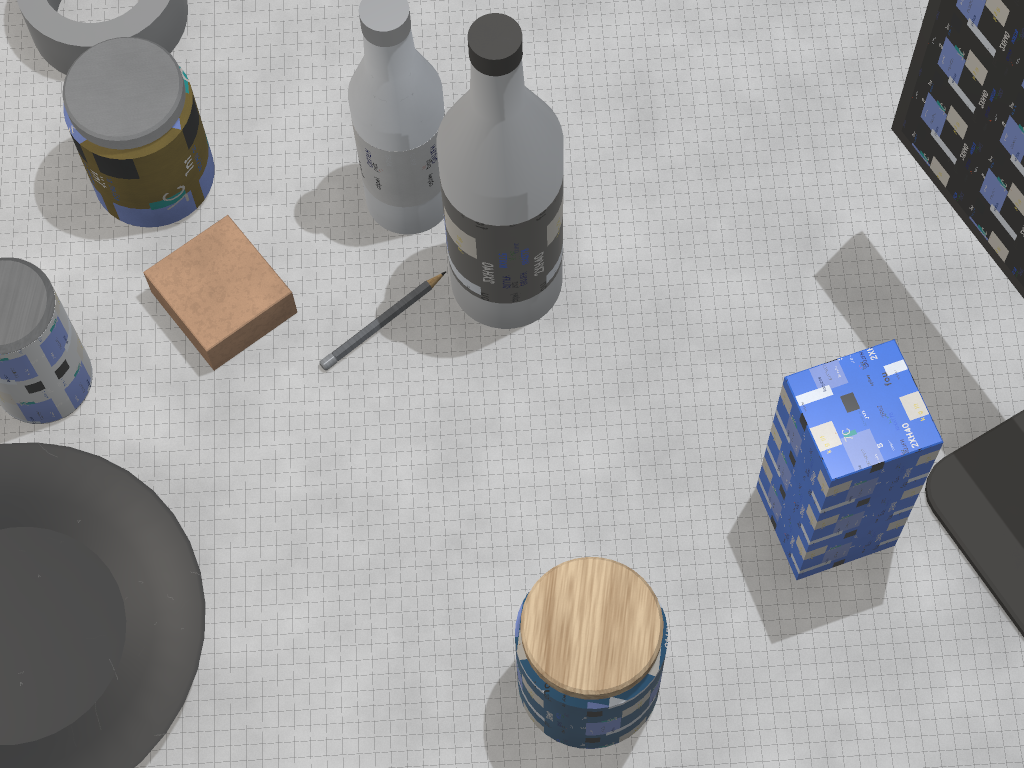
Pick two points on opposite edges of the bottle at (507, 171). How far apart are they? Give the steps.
True span ≈ 7.3 cm
Endpoints: (439, 171), (562, 171)
Span in the image = 562 - 439 = 123 px
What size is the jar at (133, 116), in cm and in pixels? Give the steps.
True span ≈ 13.6 cm
Endpoints: (102, 42), (177, 220)
Span in the image = √((177 - 102)² + (220 - 42)²) = 193 px
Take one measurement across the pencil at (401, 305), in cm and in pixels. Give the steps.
True span ≈ 10.7 cm
Endpoints: (322, 366), (445, 272)
Span in the image = √((445 - 322)² + (366 - 272)²) = 155 px
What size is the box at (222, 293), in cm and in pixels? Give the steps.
True span ≈ 8.0 cm
Endpoints: (187, 242), (255, 341)
Span in the image = √((255 - 187)² + (341 - 242)²) = 120 px
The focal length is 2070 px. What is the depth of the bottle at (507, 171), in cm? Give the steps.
Distance from the camera = focal length × true span / span in the image = 2070 × 7.3 / 123 = 122.9 cm
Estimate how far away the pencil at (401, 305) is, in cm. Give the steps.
Distance from the camera = focal length × true span / span in the image = 2070 × 10.7 / 155 = 142.9 cm
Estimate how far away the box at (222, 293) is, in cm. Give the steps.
Distance from the camera = focal length × true span / span in the image = 2070 × 8.0 / 120 = 138.0 cm
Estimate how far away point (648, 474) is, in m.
1.353
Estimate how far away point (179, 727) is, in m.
1.293
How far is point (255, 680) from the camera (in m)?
1.304
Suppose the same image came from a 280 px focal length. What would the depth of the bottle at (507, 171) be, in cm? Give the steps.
Distance from the camera = focal length × true span / span in the image = 280 × 7.3 / 123 = 16.6 cm
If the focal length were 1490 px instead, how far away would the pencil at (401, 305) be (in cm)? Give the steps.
Distance from the camera = focal length × true span / span in the image = 1490 × 10.7 / 155 = 102.9 cm
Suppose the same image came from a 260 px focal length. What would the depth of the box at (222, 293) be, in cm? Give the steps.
Distance from the camera = focal length × true span / span in the image = 260 × 8.0 / 120 = 17.3 cm
